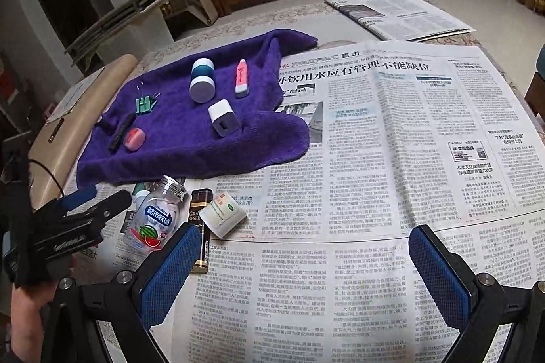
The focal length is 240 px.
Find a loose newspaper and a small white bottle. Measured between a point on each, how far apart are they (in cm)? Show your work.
Loose newspaper: at (396, 14), depth ≈ 37.6 cm
Small white bottle: at (224, 212), depth ≈ 18.2 cm
Offset across the image ≈ 38.5 cm
Depth offset = 37.6 − 18.2 = 19.4 cm
Total distance = √(offset across the image² + depth offset²) = √(38.5² + 19.4²) = 43.1 cm
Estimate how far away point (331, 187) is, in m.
0.205
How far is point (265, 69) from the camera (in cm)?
27.1
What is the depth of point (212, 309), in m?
0.158
